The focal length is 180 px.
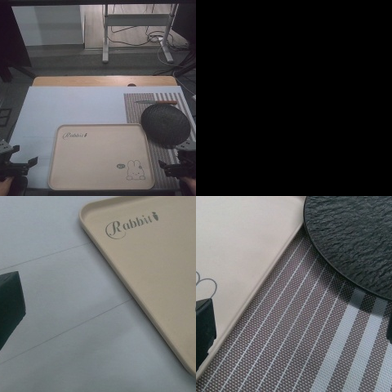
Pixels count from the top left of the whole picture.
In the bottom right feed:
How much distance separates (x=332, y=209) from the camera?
0.694 ft

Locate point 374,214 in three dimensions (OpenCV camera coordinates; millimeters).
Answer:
(96, -96, 218)

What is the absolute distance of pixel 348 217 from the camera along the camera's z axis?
212 mm

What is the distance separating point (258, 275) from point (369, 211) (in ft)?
0.513

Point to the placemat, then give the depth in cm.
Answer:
(295,339), 16.1 cm

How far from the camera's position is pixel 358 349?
16.2 cm

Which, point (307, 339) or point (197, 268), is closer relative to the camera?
point (307, 339)

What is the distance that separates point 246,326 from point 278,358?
0.041 metres

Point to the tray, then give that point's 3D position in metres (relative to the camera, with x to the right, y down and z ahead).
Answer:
(212,241), at (-0.095, -0.061, 0.201)

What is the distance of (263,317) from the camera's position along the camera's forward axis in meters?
0.168

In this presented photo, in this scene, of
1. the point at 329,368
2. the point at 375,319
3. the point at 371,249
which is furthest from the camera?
the point at 371,249

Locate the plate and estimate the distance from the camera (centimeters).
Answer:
(388, 241), 20.3 centimeters

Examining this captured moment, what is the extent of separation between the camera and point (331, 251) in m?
0.180

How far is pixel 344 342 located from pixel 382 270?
0.082m

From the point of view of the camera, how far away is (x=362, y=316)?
6.89 inches

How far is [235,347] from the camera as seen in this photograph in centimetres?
15.4

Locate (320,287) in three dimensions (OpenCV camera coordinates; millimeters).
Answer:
(27, -6, 185)

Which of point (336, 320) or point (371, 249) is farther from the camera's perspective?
point (371, 249)

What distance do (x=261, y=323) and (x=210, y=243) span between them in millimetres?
114

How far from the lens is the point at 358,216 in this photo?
214 millimetres
